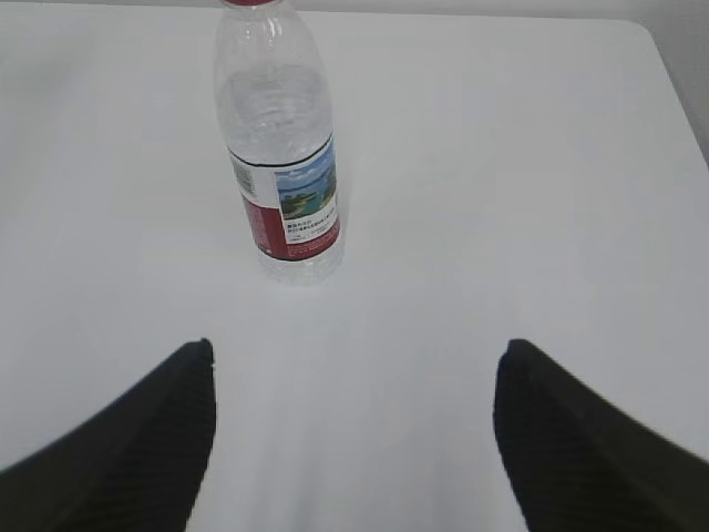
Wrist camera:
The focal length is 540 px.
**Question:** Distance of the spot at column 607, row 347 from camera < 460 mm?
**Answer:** yes

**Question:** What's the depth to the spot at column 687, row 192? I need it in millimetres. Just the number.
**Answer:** 444

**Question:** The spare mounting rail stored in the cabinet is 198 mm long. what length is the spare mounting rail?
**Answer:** The spare mounting rail is 198 mm long.

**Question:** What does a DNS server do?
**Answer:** It translates domain names into IP addresses so computers can find each other.

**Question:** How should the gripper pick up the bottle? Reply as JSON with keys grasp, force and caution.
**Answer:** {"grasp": "close the fingers around the sides of the body", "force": "gentle", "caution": "thin plastic can dent, so don't squeeze hard, and keep it upright"}

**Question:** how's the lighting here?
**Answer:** Bright and fairly even

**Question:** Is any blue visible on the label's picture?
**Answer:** Yes, the picture on the label has blue in it.

